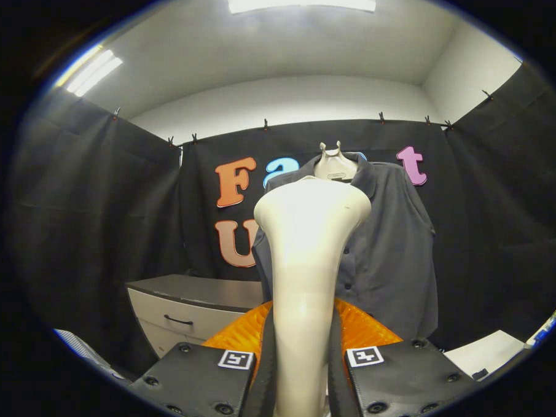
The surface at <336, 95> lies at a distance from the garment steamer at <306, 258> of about 1.98 m.
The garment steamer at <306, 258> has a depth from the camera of 0.11 m.
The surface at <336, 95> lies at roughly 1.56 m from the camera.
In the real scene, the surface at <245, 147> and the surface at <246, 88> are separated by 1.06 m, point to point.
